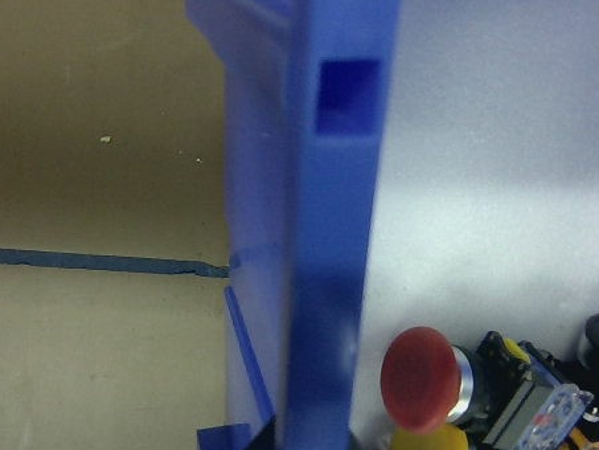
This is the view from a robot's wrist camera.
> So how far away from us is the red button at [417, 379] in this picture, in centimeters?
26.2 cm
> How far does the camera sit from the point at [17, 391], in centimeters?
38.7 cm
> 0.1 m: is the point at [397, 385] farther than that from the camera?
yes
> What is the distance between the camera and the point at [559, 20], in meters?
0.248 m
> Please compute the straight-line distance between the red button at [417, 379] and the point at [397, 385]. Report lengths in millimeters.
11 mm
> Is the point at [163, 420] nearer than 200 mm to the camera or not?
no
